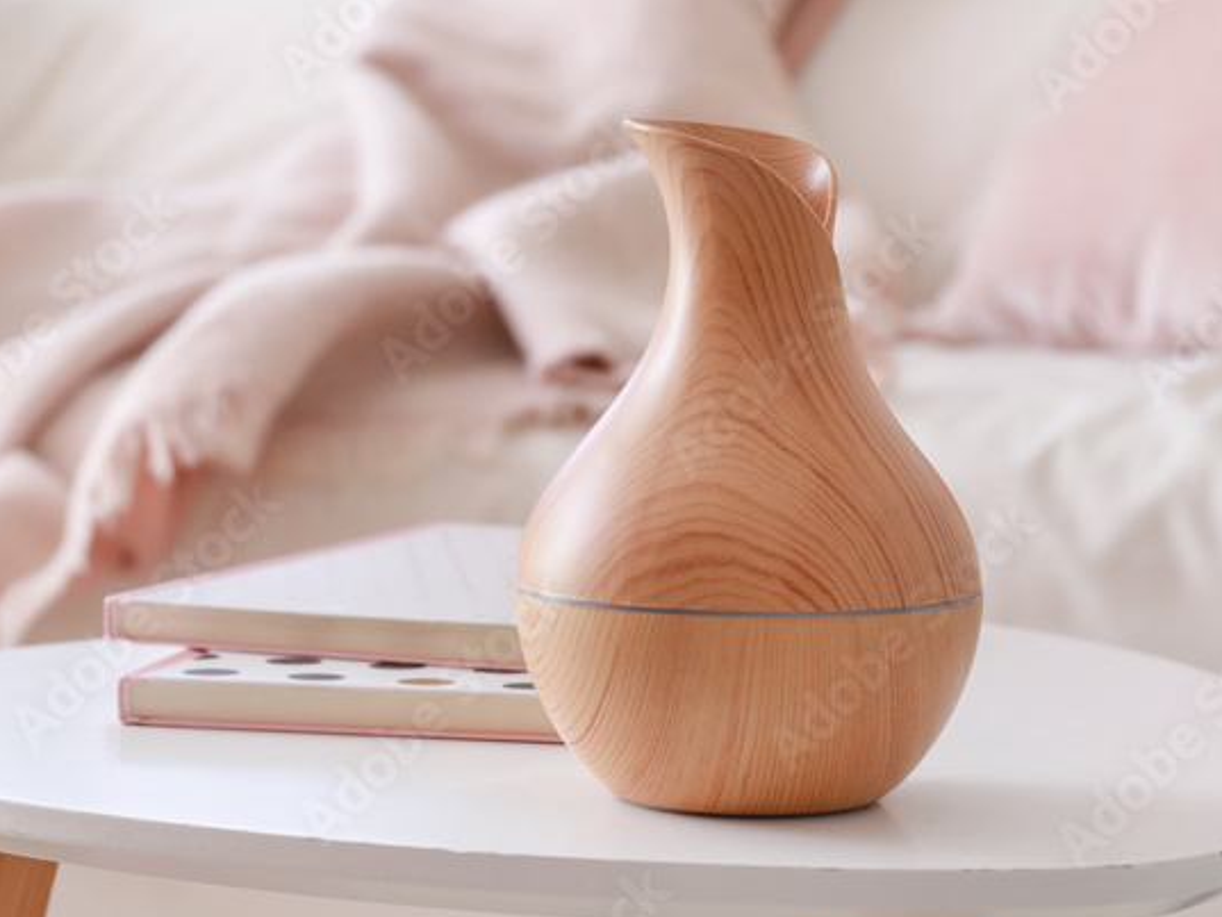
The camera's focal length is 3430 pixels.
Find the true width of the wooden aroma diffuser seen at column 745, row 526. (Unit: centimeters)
13.3 cm
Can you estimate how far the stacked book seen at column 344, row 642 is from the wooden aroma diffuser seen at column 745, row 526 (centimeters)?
17.9 cm
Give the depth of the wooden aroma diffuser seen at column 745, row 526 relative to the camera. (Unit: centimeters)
103.8 cm
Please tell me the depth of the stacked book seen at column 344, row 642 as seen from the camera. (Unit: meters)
1.163 m
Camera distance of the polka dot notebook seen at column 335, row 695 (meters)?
1.135 m
